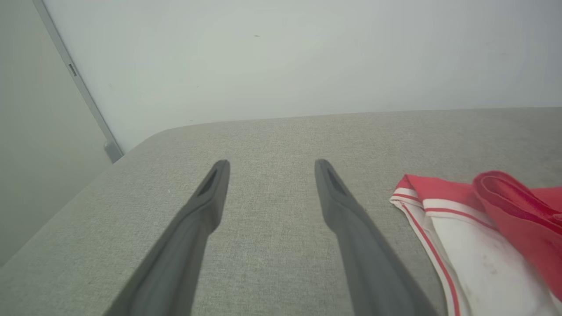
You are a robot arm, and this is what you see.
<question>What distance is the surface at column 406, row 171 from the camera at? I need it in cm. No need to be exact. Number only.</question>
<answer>27</answer>
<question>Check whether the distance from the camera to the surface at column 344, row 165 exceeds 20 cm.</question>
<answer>yes</answer>
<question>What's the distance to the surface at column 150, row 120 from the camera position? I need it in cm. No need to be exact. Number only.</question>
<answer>76</answer>
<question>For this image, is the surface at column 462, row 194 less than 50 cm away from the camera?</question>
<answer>yes</answer>
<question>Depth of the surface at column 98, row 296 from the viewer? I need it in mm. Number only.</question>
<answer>189</answer>
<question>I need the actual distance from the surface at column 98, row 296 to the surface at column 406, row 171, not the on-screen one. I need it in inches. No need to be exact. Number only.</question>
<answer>14</answer>
